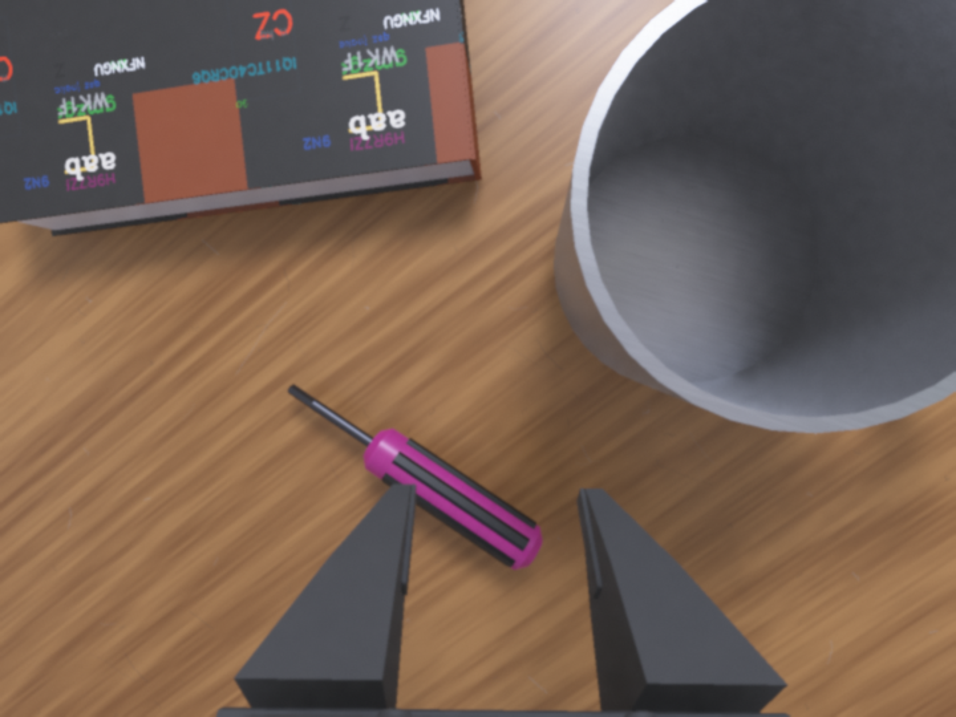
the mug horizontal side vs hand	Right
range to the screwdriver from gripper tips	60 mm
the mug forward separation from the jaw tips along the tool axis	93 mm
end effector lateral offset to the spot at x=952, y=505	153 mm to the right
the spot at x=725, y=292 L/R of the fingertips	Right
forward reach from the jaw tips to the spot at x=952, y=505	31 mm
